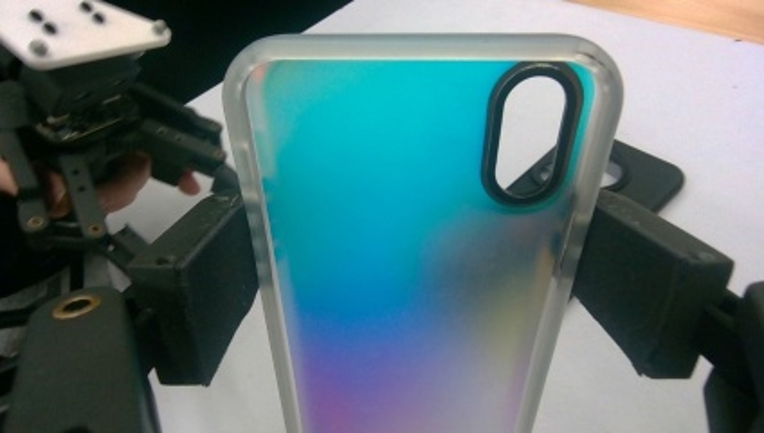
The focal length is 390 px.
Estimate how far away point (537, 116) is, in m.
0.309
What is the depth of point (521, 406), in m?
0.103
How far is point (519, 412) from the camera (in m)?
0.104
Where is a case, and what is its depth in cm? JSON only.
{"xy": [406, 224], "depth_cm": 8.1}
